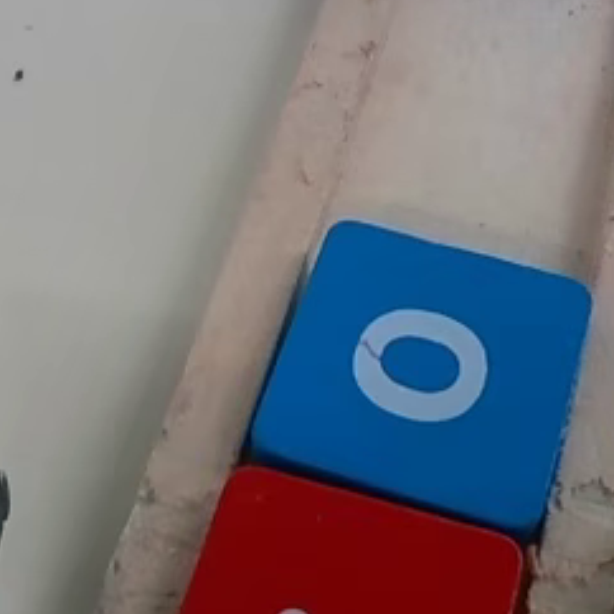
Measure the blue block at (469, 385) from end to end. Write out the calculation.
Actual span ≈ 3.1 cm
Opposite edges: (287, 332), (570, 415)
Span in pixels = sqrt((570 - 287)^2 + (415 - 332)^2) = 295 px
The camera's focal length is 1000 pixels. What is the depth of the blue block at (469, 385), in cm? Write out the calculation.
Depth = focal length * actual span / span in pixels = 1000 * 3.1 / 295 = 10.5 cm
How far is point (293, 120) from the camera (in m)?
0.127
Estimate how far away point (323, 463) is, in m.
0.102
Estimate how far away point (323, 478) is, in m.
0.103
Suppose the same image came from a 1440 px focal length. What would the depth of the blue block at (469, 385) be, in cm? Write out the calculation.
Depth = focal length * actual span / span in pixels = 1440 * 3.1 / 295 = 15.1 cm
